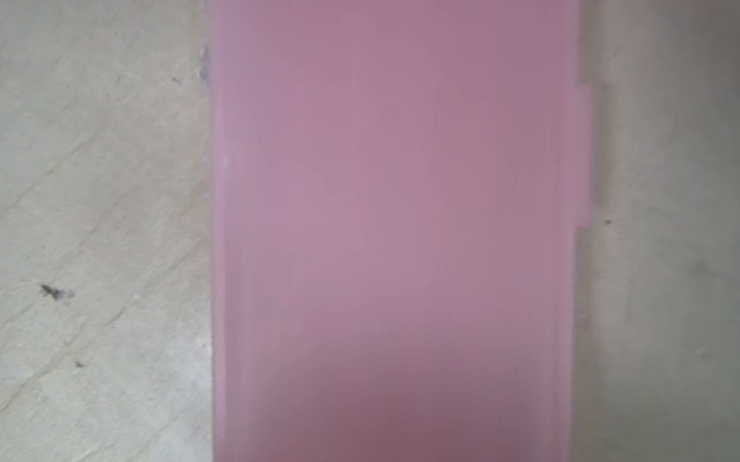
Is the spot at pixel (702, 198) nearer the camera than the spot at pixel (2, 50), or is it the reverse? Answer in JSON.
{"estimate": "spot at pixel (702, 198)"}
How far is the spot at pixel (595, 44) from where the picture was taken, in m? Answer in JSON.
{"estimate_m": 0.11}
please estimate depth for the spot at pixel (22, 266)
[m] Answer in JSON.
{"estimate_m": 0.14}
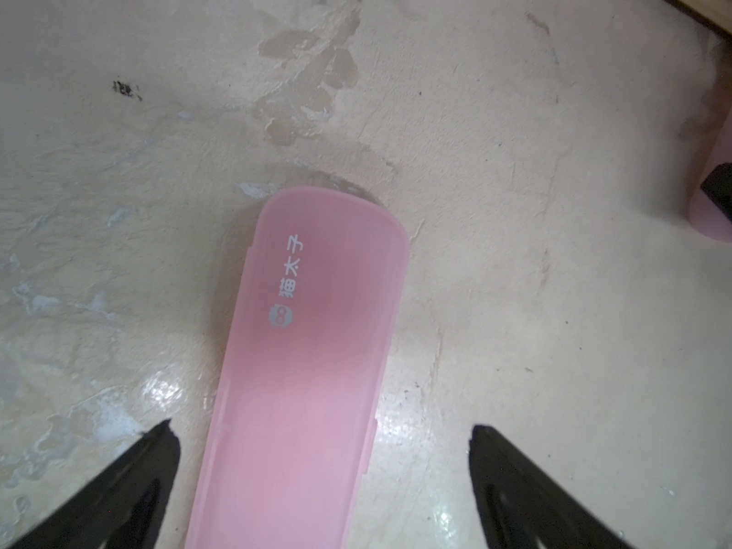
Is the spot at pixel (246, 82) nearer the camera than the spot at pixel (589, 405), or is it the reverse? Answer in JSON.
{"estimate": "spot at pixel (246, 82)"}
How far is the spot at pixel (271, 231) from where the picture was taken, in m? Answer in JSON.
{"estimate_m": 0.13}
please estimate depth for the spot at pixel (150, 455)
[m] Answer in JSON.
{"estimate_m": 0.07}
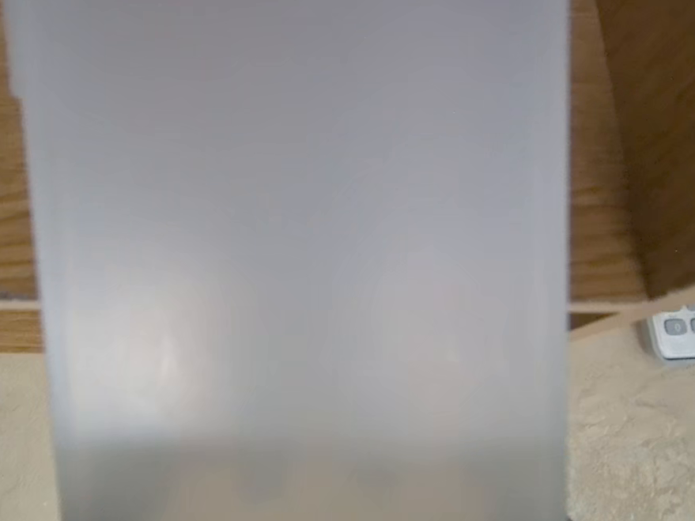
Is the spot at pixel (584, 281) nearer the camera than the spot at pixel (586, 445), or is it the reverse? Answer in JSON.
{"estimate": "spot at pixel (584, 281)"}
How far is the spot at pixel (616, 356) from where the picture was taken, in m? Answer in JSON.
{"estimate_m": 0.31}
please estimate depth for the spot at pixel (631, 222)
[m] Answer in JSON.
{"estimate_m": 0.14}
